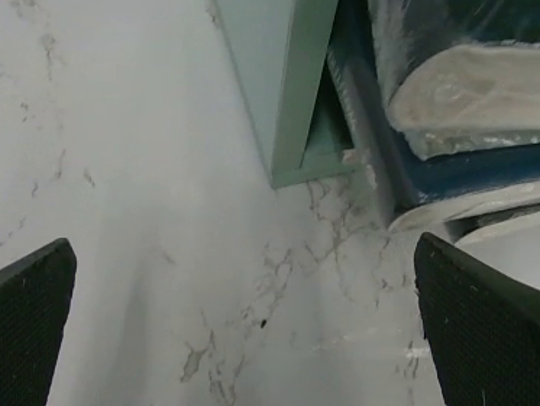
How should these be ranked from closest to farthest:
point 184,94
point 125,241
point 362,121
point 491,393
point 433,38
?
1. point 433,38
2. point 491,393
3. point 362,121
4. point 125,241
5. point 184,94

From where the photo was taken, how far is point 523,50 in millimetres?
83

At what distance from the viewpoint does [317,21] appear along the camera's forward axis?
0.14 meters

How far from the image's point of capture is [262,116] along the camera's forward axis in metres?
0.20

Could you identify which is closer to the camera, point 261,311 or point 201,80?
point 261,311

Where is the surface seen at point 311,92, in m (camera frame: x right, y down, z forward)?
(0.012, -0.033, 0.167)

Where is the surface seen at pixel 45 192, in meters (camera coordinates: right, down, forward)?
(-0.089, -0.004, 0.221)

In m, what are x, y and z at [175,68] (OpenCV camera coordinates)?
(-0.042, -0.059, 0.246)

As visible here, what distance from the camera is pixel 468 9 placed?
0.08m

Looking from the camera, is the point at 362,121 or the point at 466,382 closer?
the point at 466,382

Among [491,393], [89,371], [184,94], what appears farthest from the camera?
[184,94]

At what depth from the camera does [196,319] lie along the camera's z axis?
204mm

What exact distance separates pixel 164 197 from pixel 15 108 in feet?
0.26

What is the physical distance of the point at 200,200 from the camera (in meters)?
0.22

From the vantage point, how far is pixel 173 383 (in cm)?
19.4

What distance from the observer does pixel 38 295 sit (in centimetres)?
12.4

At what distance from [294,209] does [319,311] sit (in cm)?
4.1

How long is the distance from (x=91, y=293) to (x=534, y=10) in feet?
0.56

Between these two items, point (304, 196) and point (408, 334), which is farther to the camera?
point (304, 196)

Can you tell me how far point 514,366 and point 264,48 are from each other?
117 mm

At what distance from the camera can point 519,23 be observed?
0.273 feet

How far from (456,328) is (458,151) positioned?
0.04m

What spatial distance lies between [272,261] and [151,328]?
5.0cm
